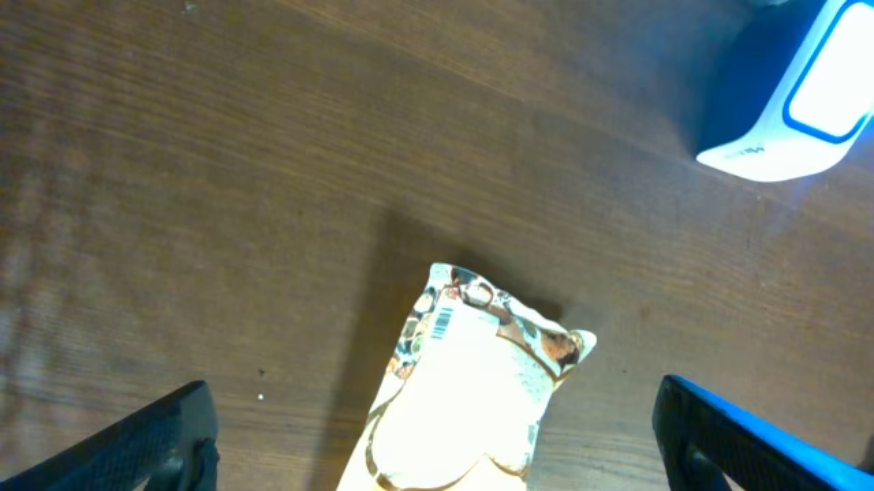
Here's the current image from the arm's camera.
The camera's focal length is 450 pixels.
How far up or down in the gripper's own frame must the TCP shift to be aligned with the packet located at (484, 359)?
down 5.2in

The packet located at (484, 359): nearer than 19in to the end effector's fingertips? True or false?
true

